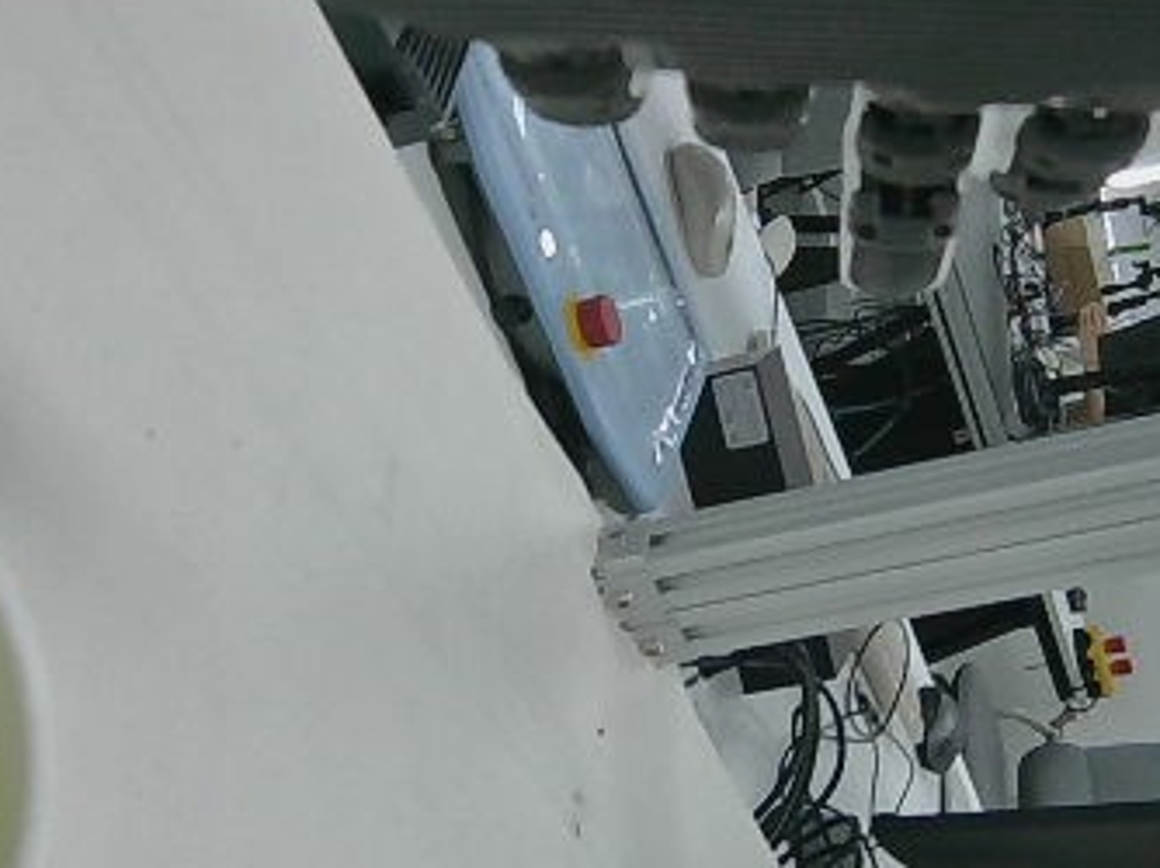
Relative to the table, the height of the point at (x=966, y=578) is 157 mm.
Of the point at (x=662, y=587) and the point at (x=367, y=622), the point at (x=367, y=622) is lower.
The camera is 266 mm above the table.
